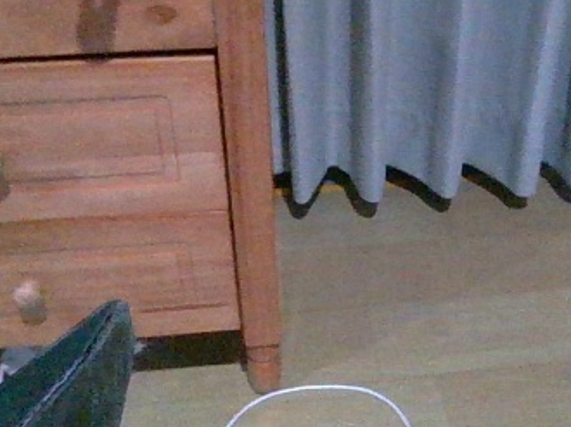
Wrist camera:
Q1. Which is at less depth: the surface at (184, 204) or the floor at (544, 267)?
A1. The surface at (184, 204) sits closer.

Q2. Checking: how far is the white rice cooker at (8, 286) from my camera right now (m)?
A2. I don't see the white rice cooker anywhere in the frame.

